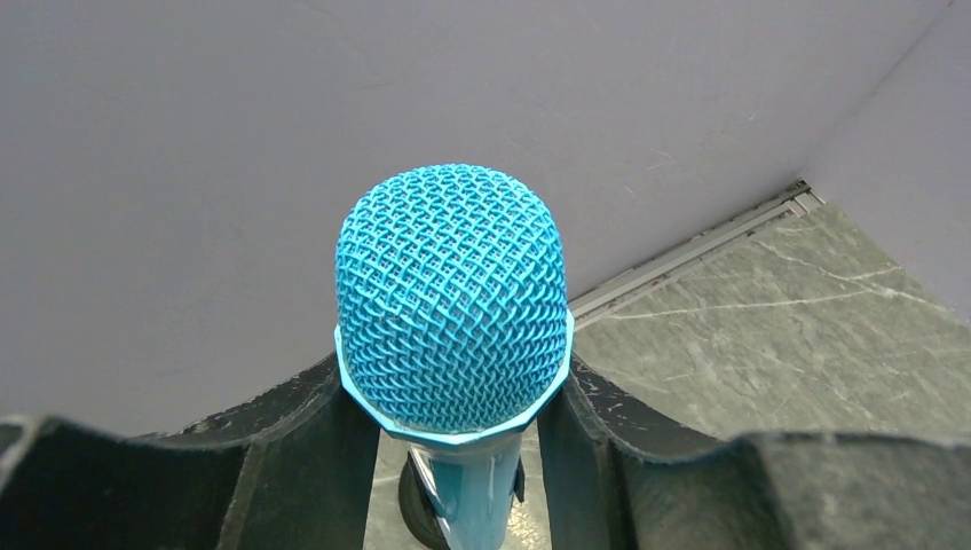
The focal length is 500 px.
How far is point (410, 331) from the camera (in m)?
0.084
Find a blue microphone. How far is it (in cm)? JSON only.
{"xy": [454, 332], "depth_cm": 8.4}
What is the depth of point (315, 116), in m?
0.227
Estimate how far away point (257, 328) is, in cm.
33.7
